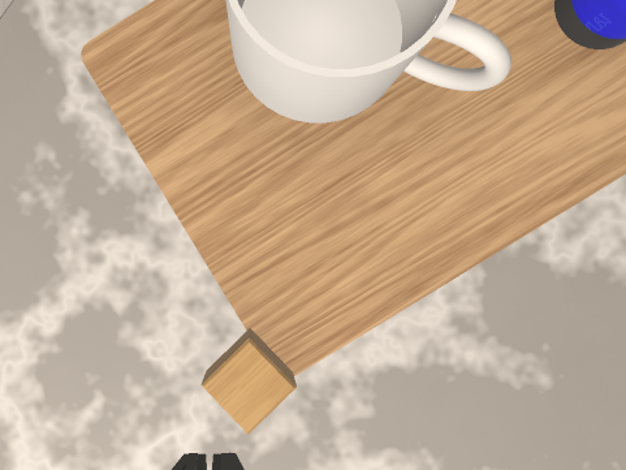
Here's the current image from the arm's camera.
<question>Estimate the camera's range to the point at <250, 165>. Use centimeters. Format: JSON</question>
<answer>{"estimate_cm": 28.3}</answer>
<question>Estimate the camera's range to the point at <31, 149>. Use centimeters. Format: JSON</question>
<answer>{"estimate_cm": 27.2}</answer>
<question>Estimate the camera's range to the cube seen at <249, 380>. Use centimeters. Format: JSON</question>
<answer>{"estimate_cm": 25.1}</answer>
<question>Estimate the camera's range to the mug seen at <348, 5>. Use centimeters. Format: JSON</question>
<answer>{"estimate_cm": 28.4}</answer>
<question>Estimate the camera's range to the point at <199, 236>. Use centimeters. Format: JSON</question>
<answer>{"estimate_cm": 28.0}</answer>
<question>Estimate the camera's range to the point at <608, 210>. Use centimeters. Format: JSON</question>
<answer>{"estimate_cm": 30.2}</answer>
